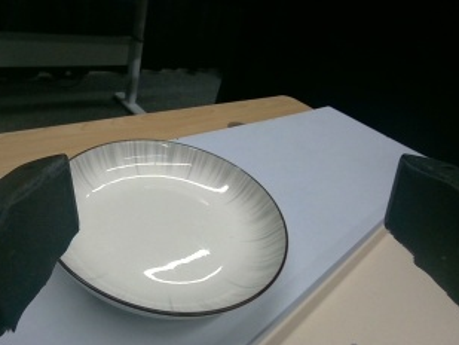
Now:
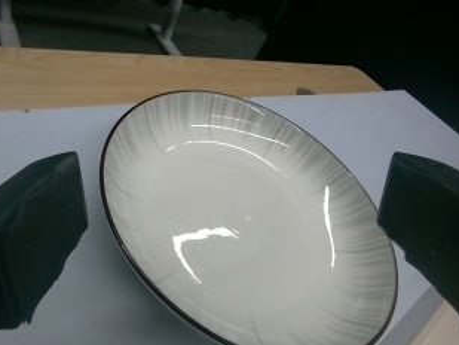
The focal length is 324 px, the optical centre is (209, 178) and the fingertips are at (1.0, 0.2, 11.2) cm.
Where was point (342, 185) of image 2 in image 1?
[249, 190]
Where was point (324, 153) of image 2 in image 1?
[233, 169]
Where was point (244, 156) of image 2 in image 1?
[169, 183]
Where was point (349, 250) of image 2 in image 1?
[256, 238]
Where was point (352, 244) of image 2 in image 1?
[259, 234]
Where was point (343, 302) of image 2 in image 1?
[248, 276]
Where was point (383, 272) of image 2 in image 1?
[278, 247]
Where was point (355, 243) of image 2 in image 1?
[261, 232]
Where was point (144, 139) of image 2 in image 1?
[79, 183]
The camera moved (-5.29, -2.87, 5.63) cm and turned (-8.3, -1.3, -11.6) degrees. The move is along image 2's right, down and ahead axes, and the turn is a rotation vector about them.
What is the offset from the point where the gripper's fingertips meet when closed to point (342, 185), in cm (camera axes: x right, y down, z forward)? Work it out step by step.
Same point in image 1: (249, 190)
Lens distortion: small
Corrected for the turn = (249, 190) rotated by (8.3, 1.3, 11.6) degrees = (258, 152)
Shift in x = 258 - 342 = -84 px
Pixels from centre = 258 - 209 = 49 px
Depth = (focal length * move right - pixels from centre * move ahead) / shift = (324 * (-5.29) - 49 * 5.63) / (-84) = (-1713.96 - 275.87) / (-84) = -1989.83 / (-84) = 23.7 cm
Right of the camera = (x - centre x) * depth / focal length = (342 - 209) * 23.7 / 324 = 9.7 cm
Down from the camera = (y - centre y) * depth / focal length = (185 - 178) * 23.7 / 324 = 0.5 cm
From the fingertips = (right, down, depth) - fingertips = (9.7, 0.5, 23.7) - (1.0, 0.2, 11.2) = (8.7, 0.3, 12.5) cm
If I closed now, would that point be between the fingertips? no
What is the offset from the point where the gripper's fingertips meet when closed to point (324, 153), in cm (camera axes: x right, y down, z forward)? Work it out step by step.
Same point in image 1: (233, 169)
Lens distortion: small
Corrected for the turn = (233, 169) rotated by (8.3, 1.3, 11.6) degrees = (247, 128)
Shift in x = 247 - 324 = -77 px
Pixels from centre = 247 - 209 = 38 px
Depth = (focal length * move right - pixels from centre * move ahead) / shift = (324 * (-5.29) - 38 * 5.63) / (-77) = (-1713.96 - 213.94) / (-77) = -1927.9 / (-77) = 25.0 cm
Right of the camera = (x - centre x) * depth / focal length = (324 - 209) * 25.0 / 324 = 8.9 cm
Down from the camera = (y - centre y) * depth / focal length = (153 - 178) * 25.0 / 324 = -1.9 cm
From the fingertips = (right, down, depth) - fingertips = (8.9, -1.9, 25.0) - (1.0, 0.2, 11.2) = (7.9, -2.1, 13.8) cm
If I closed now, would that point be between the fingertips? no
